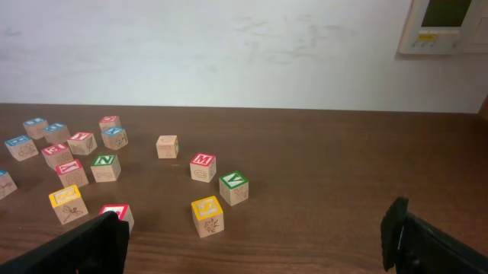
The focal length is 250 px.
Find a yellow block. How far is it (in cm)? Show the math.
Pixel: (207, 208)
Opposite edges: (193, 212), (219, 203)
Size in the image = sqrt((219 - 193)^2 + (212 - 203)^2) = 28 px
True size ≈ 3.1 cm
Depth = focal length * true size / size in the image = 250 * 3.1 / 28 = 27.7 cm
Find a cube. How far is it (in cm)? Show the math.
Pixel: (105, 164)
Opposite edges: (105, 155), (107, 181)
Size in the image = sqrt((107 - 105)^2 + (181 - 155)^2) = 26 px
True size ≈ 4.0 cm
Depth = focal length * true size / size in the image = 250 * 4.0 / 26 = 38.5 cm
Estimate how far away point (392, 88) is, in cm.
59.1
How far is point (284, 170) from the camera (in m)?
0.405
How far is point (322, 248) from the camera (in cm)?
28.1
